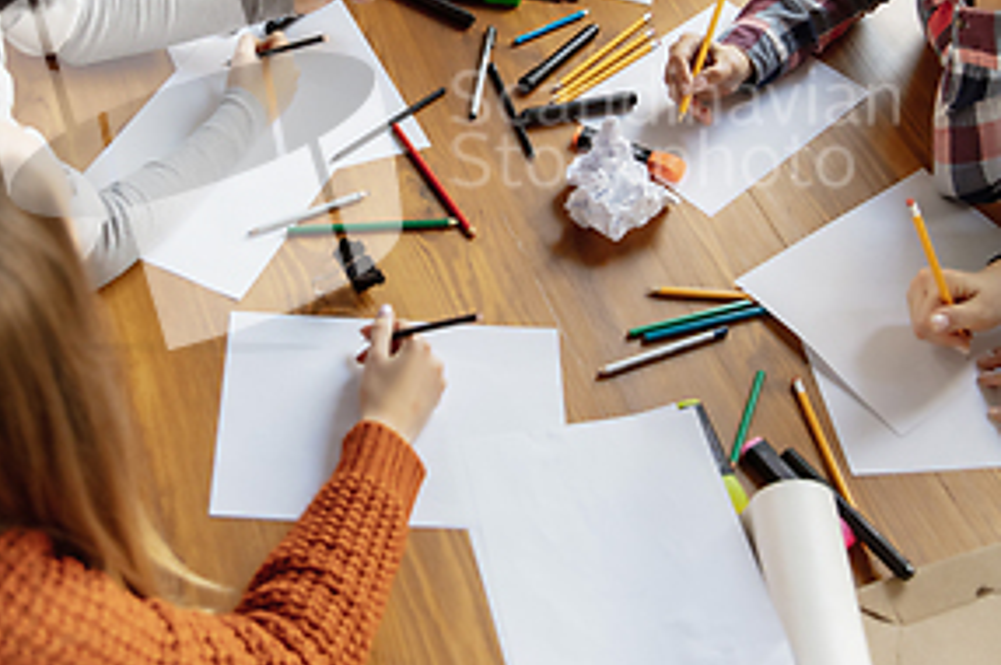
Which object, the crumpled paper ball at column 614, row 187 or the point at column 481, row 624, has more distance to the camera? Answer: the crumpled paper ball at column 614, row 187
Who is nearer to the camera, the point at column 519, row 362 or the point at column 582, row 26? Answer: the point at column 519, row 362
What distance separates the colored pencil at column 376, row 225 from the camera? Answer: approx. 1.36 metres
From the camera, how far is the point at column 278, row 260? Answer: approx. 1.32 metres
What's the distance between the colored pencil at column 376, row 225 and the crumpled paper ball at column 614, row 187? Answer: approx. 0.20 metres
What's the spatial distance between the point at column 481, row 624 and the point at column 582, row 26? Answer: approx. 0.63 metres
